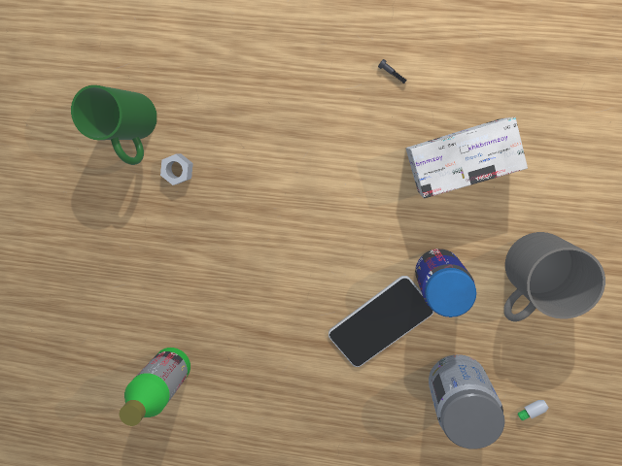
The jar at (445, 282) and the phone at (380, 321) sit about 6.1 in from each other.
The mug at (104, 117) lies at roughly 26.3 in from the camera.
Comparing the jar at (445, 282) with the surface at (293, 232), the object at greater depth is the surface at (293, 232).
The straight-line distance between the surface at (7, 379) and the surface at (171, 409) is 11.2 in.
